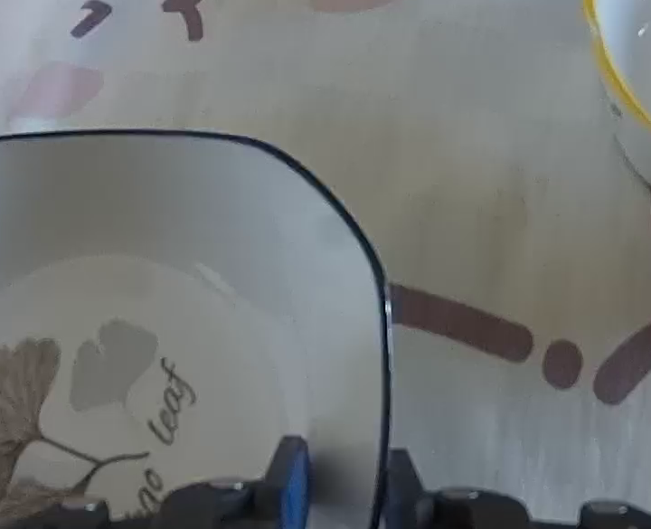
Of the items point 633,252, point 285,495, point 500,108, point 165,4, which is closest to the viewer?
point 285,495

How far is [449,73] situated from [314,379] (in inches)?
5.50

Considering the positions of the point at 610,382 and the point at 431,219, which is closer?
the point at 610,382

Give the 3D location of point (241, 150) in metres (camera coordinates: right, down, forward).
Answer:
(-0.020, -0.028, 0.161)

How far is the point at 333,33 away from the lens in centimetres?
25.6

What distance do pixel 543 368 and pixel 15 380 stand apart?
154 millimetres

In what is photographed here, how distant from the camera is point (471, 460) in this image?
180 millimetres

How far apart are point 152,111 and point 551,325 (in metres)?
0.17

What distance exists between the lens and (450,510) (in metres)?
0.09

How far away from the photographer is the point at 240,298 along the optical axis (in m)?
0.17

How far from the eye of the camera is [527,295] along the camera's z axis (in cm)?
20.0

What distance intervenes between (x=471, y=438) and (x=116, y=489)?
99mm

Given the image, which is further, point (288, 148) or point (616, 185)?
point (288, 148)

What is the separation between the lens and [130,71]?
26.2 cm

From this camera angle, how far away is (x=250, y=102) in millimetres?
246

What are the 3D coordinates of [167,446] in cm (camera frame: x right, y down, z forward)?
(-4.1, 4.6, 16.5)

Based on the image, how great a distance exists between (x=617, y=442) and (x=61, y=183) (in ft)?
0.57

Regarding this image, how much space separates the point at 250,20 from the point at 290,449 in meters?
0.20

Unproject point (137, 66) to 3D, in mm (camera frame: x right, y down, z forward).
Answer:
(-77, -82, 263)

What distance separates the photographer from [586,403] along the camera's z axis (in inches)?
7.19

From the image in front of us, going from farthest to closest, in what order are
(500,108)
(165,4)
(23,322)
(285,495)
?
(165,4) → (500,108) → (23,322) → (285,495)

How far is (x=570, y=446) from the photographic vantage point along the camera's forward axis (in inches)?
7.01
